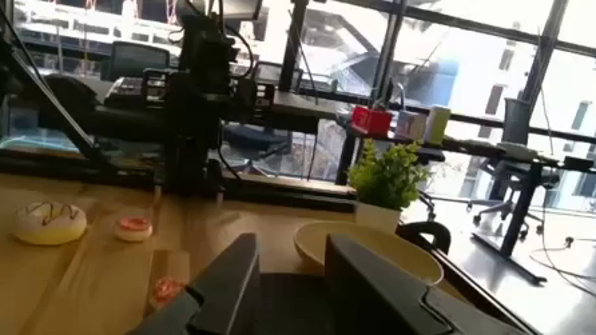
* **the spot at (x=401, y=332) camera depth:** 6.5 centimetres
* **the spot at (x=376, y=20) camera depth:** 353.5 centimetres
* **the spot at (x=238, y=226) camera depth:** 66.1 centimetres
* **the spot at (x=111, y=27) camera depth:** 316.6 centimetres
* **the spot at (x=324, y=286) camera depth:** 53.6 centimetres
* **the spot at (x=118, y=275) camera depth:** 45.8 centimetres
